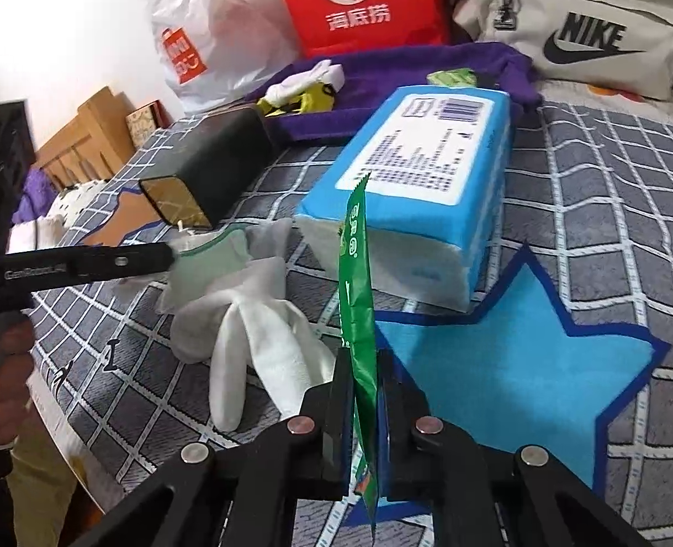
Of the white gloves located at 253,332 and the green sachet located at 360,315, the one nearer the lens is the green sachet.
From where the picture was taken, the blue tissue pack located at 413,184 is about 16 centimeters away.
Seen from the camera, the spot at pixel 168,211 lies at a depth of 29 centimeters.
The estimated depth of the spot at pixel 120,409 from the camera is 19 centimeters.
